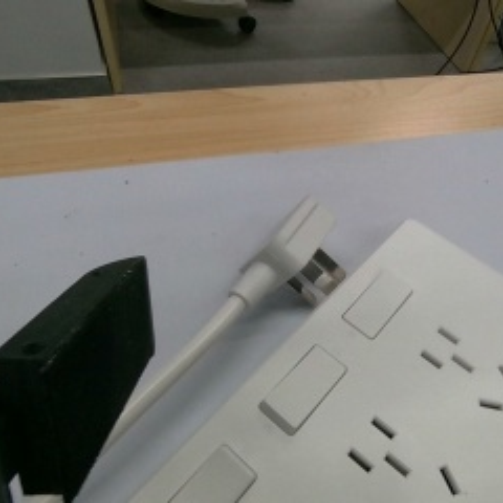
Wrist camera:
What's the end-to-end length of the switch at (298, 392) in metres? 0.028
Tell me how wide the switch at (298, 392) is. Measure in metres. 0.014
